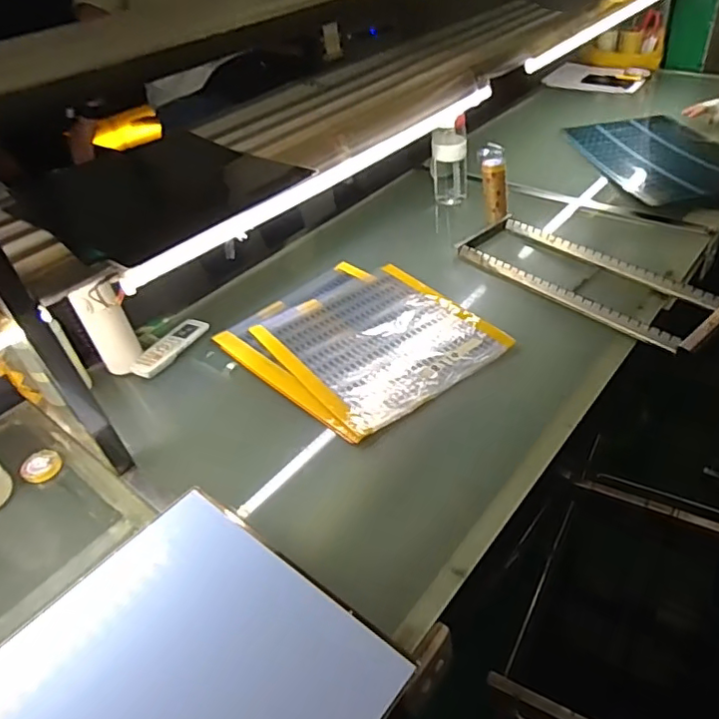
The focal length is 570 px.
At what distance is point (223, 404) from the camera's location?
3.914 feet

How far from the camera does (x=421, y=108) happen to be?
109.9 cm

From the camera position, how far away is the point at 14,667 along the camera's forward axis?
0.75 m

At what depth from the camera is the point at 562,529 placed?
0.99 metres

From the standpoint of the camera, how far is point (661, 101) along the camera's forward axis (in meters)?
2.37

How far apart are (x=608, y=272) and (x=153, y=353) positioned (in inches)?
35.34

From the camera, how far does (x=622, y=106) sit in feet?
7.23

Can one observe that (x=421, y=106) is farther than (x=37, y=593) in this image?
Yes

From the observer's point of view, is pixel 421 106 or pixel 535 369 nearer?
pixel 535 369

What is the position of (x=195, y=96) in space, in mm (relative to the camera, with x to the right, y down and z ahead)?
(-483, -786, 1772)

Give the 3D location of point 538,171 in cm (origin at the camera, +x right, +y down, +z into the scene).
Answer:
(69.6, -72.8, 218.5)

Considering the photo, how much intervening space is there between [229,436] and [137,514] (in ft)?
1.25

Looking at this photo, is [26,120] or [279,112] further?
[26,120]

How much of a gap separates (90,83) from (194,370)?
2.961ft

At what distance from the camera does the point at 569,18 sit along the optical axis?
153.7 cm

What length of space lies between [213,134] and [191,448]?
60.1 cm

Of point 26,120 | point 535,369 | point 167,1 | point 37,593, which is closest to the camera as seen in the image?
point 37,593

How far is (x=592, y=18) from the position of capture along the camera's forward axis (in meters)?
1.53

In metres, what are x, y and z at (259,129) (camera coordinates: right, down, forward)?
(-0.178, -0.419, 1.072)

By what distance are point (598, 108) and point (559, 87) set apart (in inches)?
7.20

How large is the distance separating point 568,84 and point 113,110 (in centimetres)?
165.4

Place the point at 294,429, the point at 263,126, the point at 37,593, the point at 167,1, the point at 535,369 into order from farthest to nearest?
the point at 167,1, the point at 294,429, the point at 263,126, the point at 535,369, the point at 37,593

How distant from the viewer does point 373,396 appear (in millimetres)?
954
